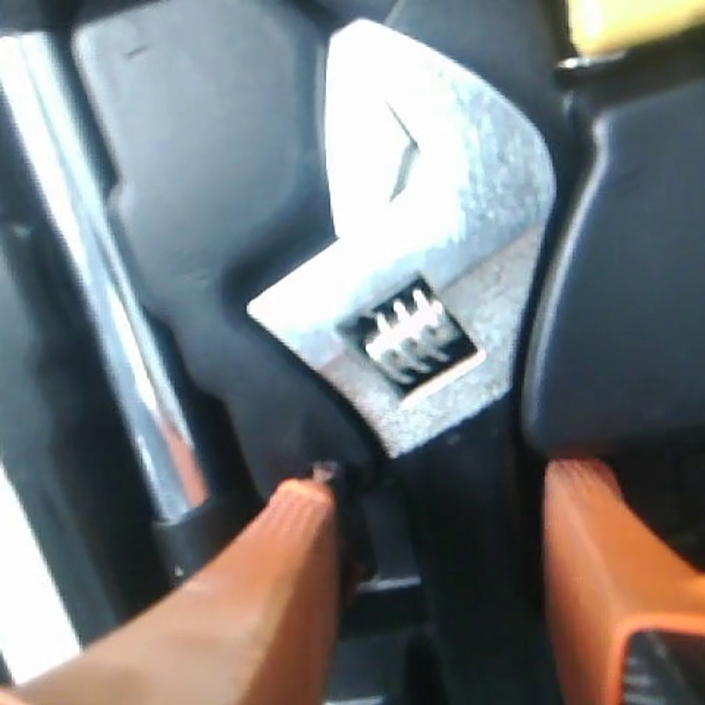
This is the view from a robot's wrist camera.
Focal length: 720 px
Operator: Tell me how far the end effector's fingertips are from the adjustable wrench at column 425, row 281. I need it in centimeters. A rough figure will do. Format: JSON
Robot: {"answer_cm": 4}
